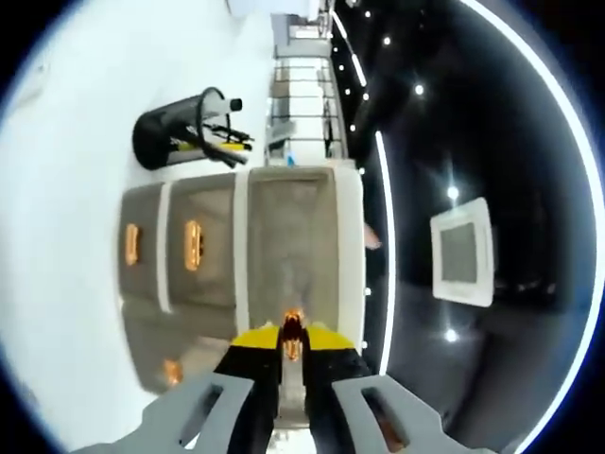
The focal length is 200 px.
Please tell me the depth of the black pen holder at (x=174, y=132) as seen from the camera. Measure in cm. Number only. 15.6
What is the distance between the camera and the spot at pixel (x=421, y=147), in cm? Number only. 234.9
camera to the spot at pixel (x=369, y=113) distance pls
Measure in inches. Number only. 148.9
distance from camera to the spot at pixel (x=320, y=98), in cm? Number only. 444.4
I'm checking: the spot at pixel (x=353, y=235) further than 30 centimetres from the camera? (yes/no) no
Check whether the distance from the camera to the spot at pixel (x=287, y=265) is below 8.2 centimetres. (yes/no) no
